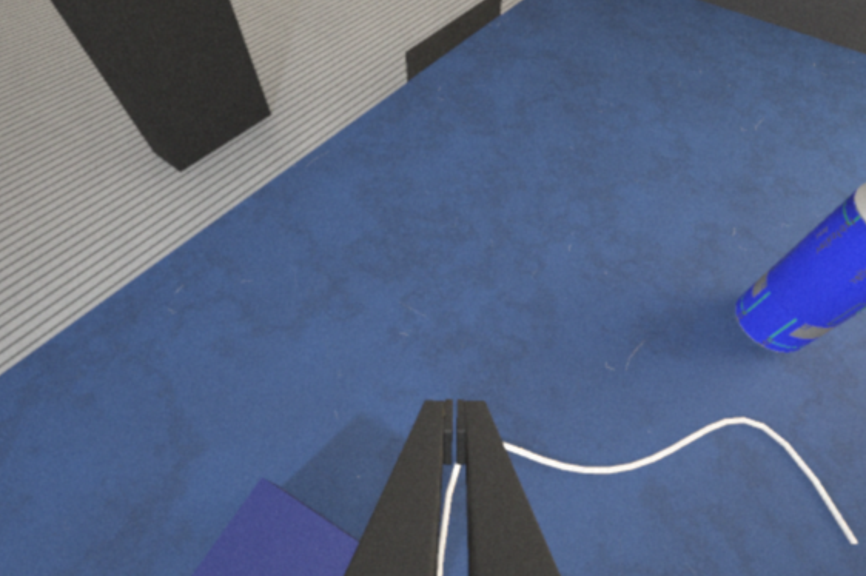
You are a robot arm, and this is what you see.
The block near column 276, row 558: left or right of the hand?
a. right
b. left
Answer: b. left
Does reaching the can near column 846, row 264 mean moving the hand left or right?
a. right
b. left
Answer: a. right
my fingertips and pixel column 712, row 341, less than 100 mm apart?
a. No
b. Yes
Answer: a. No
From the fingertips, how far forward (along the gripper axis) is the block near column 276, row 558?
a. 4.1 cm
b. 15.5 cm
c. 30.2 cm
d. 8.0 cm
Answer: d. 8.0 cm
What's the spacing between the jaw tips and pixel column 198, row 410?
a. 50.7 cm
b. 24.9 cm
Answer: b. 24.9 cm
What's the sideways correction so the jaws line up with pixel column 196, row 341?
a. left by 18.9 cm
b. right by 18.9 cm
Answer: a. left by 18.9 cm
